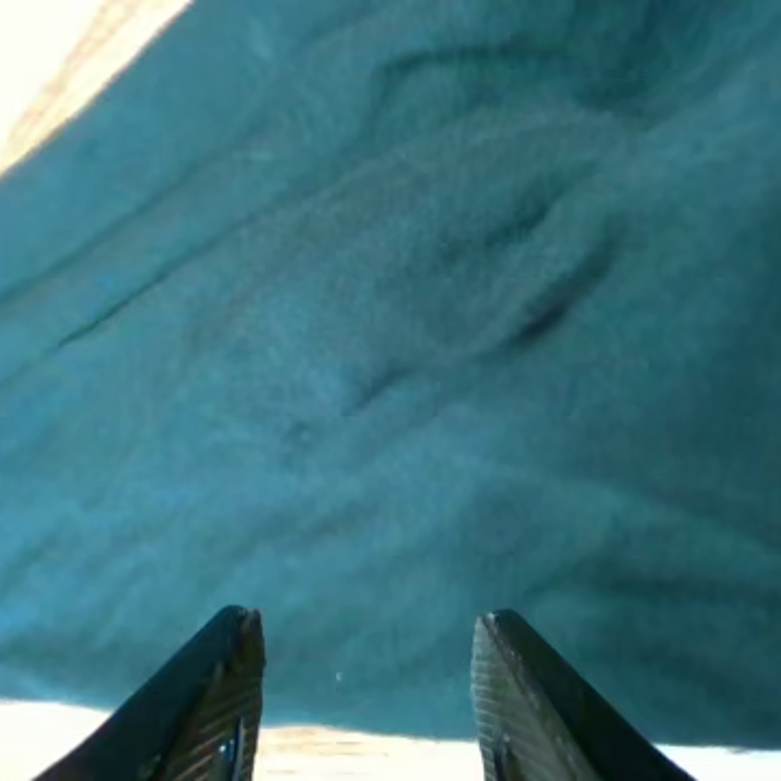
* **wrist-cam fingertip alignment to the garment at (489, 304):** right: 2.4 cm / up: 2.9 cm
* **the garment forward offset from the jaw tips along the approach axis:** 5.9 cm
